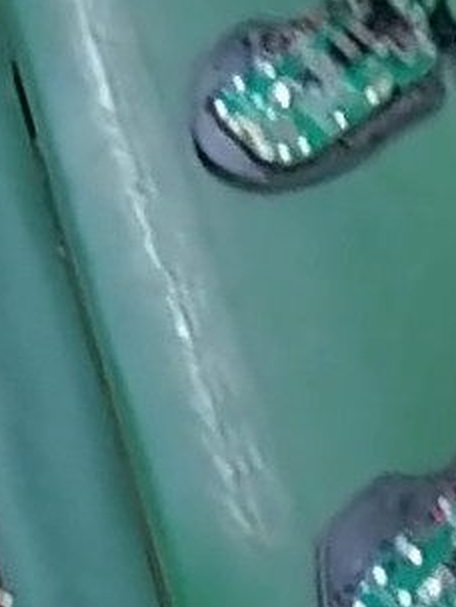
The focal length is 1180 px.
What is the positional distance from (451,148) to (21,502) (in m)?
0.221

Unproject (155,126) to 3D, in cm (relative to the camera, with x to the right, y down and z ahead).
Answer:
(-2.9, -6.9, 46.3)

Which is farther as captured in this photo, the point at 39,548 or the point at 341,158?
the point at 341,158

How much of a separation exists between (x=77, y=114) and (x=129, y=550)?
0.178 m

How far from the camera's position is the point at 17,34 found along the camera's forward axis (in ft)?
1.589

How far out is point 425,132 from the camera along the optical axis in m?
0.477

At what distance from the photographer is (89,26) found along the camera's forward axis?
0.486 m

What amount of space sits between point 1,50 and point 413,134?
6.64 inches

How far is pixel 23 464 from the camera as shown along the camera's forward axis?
39.5 centimetres

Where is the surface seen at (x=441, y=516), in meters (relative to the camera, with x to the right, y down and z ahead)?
(0.070, 0.071, 0.392)

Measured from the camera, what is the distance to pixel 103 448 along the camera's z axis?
1.336 feet

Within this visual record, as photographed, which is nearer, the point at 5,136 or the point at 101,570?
the point at 101,570

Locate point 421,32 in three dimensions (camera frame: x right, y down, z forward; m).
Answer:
(0.076, -0.107, 0.484)

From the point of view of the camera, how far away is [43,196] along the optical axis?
0.452 meters

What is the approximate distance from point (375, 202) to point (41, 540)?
18.7 centimetres

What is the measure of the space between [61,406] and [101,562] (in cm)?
6.0

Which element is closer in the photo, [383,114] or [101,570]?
[101,570]

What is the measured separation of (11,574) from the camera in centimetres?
37.4

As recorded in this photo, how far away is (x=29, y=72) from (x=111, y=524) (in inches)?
7.58

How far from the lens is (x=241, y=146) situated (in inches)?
18.01

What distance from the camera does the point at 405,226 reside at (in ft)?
1.534
